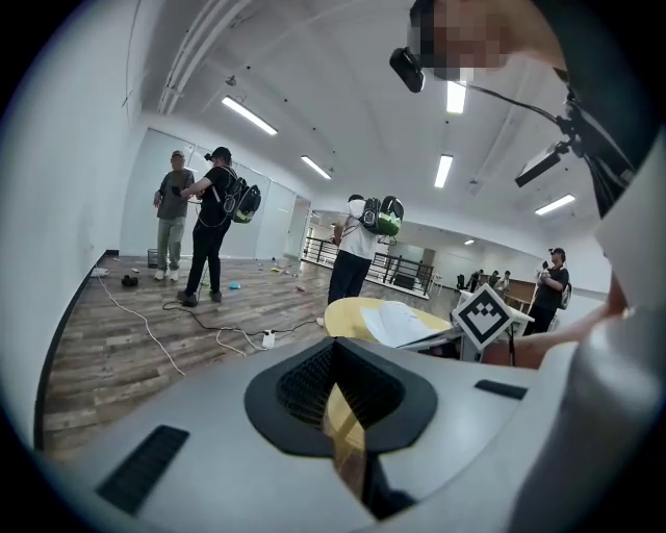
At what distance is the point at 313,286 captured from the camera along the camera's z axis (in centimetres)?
312.7

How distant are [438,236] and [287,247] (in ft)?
19.245

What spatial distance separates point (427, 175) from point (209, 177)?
494.9cm

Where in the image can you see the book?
(400, 321)

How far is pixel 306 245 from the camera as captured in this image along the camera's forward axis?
240.80 inches

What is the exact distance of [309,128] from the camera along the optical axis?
3.166 metres

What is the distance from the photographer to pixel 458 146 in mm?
2286

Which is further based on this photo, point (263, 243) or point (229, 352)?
point (263, 243)

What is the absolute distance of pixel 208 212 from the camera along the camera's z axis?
1.219m

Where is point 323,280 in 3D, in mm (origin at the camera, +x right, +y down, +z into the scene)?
(-265, 413, 3798)

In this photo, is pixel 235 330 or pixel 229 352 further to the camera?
pixel 235 330

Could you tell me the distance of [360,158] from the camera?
4.137 meters

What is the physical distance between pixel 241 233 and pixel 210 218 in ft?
8.860

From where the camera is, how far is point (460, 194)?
3645mm

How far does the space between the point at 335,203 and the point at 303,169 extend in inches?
64.70

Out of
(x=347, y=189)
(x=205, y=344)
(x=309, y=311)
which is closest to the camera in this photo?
(x=205, y=344)

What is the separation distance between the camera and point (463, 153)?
7.860 ft

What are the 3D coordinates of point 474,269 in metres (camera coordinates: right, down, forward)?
(5.285, 0.208, 4.788)
